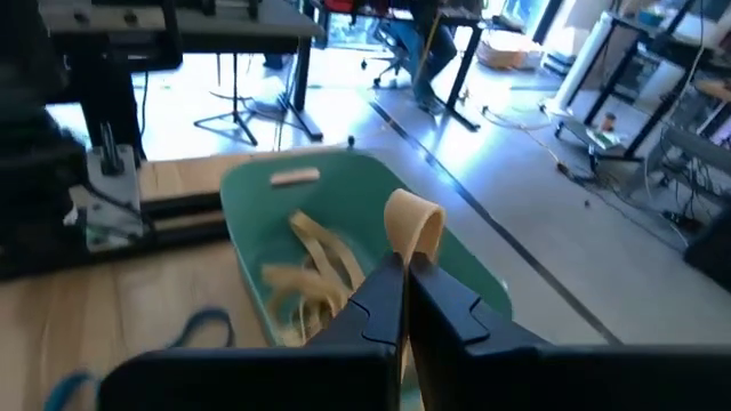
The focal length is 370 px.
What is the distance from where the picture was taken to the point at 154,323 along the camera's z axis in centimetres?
35.0

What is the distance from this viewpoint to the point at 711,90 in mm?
2221

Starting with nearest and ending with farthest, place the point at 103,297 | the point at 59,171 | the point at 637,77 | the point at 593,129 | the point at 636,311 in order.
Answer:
1. the point at 59,171
2. the point at 103,297
3. the point at 636,311
4. the point at 593,129
5. the point at 637,77

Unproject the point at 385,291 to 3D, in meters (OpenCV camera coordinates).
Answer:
(0.003, 0.018, 0.077)

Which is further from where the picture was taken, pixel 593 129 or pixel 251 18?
pixel 593 129

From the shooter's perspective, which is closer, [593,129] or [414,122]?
[414,122]

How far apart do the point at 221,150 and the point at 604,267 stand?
86.73 inches

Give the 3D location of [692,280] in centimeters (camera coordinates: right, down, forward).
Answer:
(181.0, 42.4, 207.6)

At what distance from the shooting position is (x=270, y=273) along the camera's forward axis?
1.271 feet

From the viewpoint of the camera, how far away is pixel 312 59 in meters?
3.367

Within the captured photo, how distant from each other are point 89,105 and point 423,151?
2.198 metres

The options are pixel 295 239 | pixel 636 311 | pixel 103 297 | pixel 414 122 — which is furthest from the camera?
pixel 414 122

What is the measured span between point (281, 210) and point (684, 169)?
322.4cm

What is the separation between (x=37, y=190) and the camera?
1.020ft

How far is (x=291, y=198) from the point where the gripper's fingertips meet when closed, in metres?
0.343

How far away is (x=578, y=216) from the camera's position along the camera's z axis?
7.700 feet

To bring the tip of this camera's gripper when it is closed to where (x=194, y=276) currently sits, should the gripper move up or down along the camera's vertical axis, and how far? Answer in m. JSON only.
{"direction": "down", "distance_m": 0.059}

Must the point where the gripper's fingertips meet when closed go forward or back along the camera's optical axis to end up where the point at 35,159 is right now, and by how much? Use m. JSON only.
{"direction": "forward", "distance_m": 0.184}

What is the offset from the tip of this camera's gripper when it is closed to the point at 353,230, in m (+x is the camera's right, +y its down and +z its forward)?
(-0.035, 0.013, 0.362)

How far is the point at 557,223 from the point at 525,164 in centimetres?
65.1

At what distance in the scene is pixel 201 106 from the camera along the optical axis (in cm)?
236.2

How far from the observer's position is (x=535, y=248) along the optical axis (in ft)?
6.581

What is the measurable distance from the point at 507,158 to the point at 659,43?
1251mm

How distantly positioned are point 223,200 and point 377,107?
9.081 ft

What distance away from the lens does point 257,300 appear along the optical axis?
12.34 inches

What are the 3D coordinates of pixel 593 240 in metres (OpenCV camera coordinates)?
(1.306, 0.206, 2.181)

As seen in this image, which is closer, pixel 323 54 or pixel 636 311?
pixel 636 311
